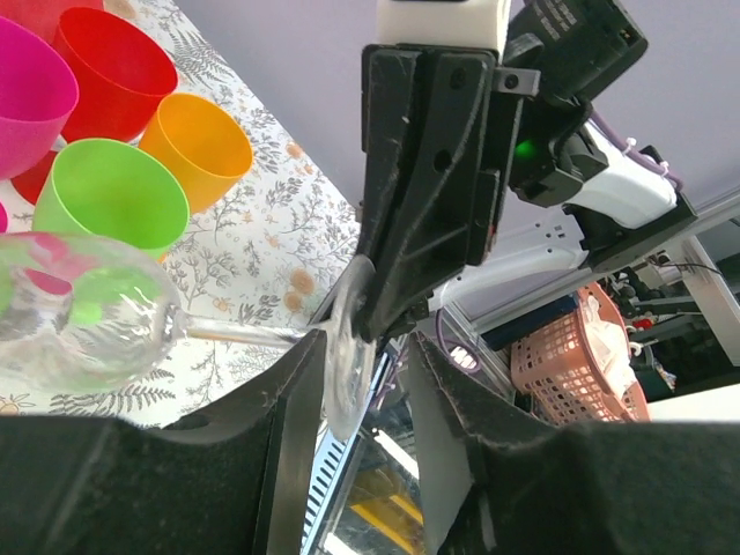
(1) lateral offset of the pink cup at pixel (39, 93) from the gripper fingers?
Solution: 222 mm to the left.
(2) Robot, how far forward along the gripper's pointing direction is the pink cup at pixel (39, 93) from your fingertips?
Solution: 212 mm.
